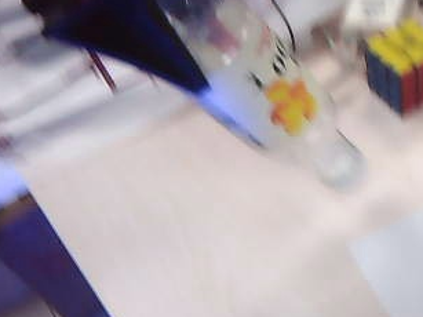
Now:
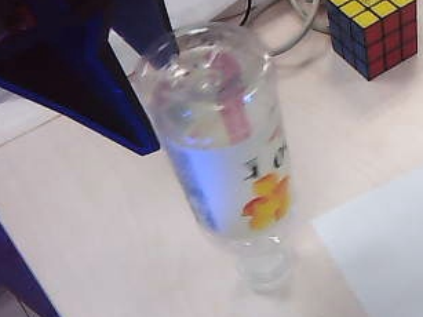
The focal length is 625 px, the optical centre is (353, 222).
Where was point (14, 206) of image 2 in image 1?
[77, 221]
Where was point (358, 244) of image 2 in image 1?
[390, 266]
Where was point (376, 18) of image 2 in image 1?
[410, 62]
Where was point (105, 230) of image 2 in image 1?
[159, 246]
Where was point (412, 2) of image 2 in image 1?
out of view
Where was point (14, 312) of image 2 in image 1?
out of view
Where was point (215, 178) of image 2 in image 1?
moved
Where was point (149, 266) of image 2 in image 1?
[198, 279]
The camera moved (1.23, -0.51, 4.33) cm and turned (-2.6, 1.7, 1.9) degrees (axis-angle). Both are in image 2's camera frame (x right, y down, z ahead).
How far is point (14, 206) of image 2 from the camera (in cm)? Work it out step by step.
Same point in image 1: (77, 221)
Lens distortion: small
Corrected for the turn = (77, 221) rotated by (2.6, -1.7, -1.9) degrees = (54, 202)
Parallax in x = 54 - 14 = 40 px
Pixels from centre = 54 - 353 = -299 px
Depth = (focal length × move right - pixels from centre × move ahead) / parallax = (625 × 1.23 - (-299) × 4.33) / 40 = (768.75 - (-1294.67)) / 40 = 2063.42 / 40 = 51.6 cm
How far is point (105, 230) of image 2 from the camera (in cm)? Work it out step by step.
Same point in image 1: (159, 246)
Lens distortion: small
Corrected for the turn = (159, 246) rotated by (2.6, -1.7, -1.9) degrees = (139, 225)
Parallax in x = 139 - 105 = 34 px
Pixels from centre = 139 - 353 = -214 px
Depth = (focal length × move right - pixels from centre × move ahead) / parallax = (625 × 1.23 - (-214) × 4.33) / 34 = (768.75 - (-926.62)) / 34 = 1695.37 / 34 = 49.9 cm
